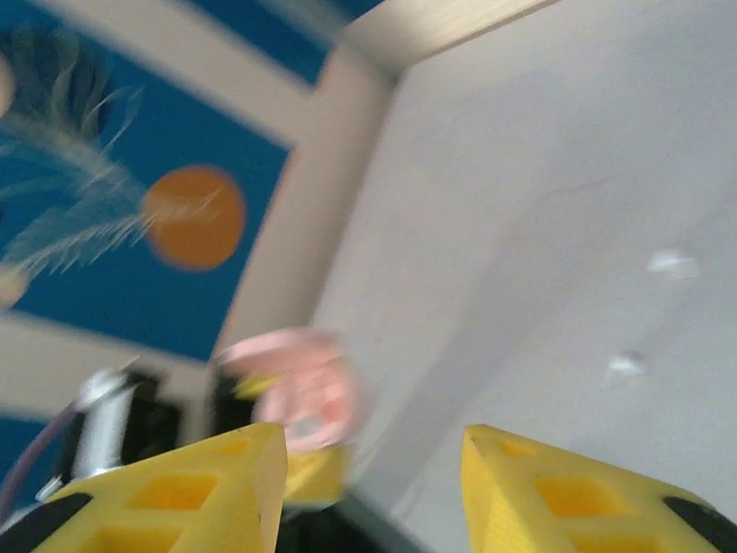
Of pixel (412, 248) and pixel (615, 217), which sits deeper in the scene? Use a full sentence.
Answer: Between pixel (412, 248) and pixel (615, 217), the greater distance from the camera belongs to pixel (412, 248).
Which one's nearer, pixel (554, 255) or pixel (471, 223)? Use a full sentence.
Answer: Between pixel (554, 255) and pixel (471, 223), the one that comes first in depth is pixel (554, 255).
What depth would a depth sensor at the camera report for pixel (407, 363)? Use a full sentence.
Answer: Along the camera's viewing axis, pixel (407, 363) is 601 mm out.
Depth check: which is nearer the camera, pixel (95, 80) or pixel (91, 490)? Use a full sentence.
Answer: Measured from the camera, the closer of pixel (95, 80) and pixel (91, 490) is pixel (91, 490).
